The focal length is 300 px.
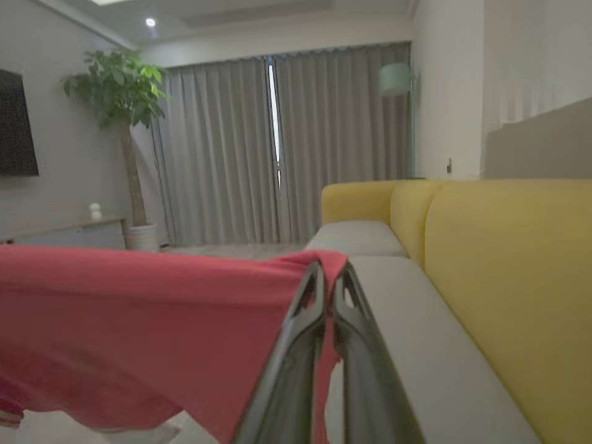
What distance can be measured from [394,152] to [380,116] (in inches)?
15.68

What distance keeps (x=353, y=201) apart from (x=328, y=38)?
5.968 ft

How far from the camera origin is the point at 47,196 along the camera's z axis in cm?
254.7

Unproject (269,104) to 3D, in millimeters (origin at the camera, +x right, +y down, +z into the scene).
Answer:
(-287, -1289, 3499)

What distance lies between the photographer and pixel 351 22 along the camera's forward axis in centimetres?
315.8

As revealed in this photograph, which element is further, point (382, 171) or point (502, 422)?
point (382, 171)

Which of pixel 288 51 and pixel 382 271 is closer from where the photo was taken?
pixel 382 271

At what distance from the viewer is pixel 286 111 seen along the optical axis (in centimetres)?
347.0

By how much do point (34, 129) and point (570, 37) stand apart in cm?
334.3

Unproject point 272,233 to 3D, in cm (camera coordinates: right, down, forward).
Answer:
(-27.8, 13.9, 366.7)

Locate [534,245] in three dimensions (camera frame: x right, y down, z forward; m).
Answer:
(0.402, 0.038, 0.469)

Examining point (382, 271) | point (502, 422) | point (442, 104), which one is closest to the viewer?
point (502, 422)

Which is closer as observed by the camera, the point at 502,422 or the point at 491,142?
the point at 502,422

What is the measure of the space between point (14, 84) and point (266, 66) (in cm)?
214.7

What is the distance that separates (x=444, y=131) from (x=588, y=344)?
1.974m

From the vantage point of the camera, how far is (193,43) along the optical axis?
11.494ft

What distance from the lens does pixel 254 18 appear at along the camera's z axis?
3.218 metres

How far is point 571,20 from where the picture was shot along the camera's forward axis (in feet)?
3.585

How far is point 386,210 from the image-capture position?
8.136 ft

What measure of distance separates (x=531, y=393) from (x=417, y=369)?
0.591 ft

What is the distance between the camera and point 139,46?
11.847 ft

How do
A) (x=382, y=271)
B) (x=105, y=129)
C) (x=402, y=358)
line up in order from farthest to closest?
1. (x=105, y=129)
2. (x=382, y=271)
3. (x=402, y=358)

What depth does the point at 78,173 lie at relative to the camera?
2.825 metres
